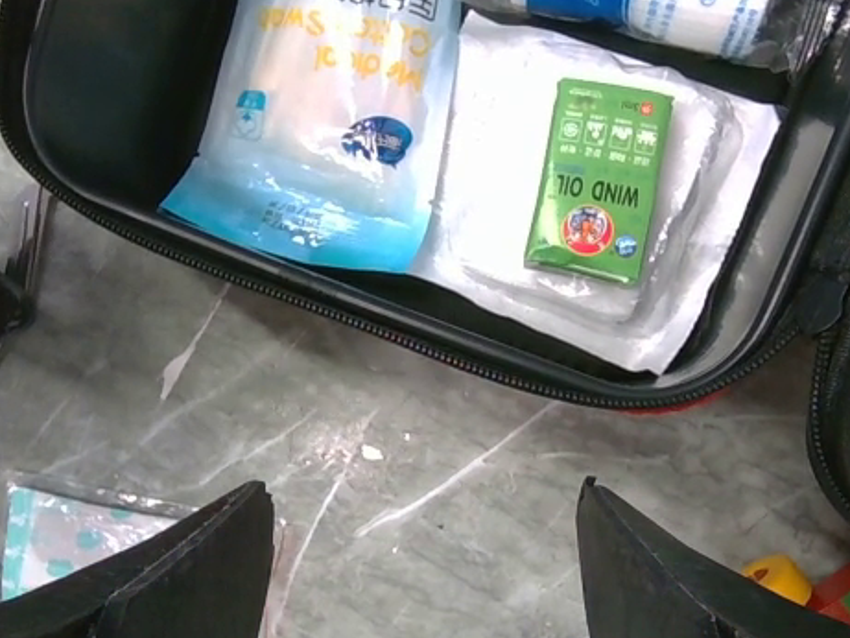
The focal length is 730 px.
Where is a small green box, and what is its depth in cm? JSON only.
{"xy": [609, 129], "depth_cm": 21.7}
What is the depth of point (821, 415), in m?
0.165
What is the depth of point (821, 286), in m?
0.171
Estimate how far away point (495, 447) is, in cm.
27.0
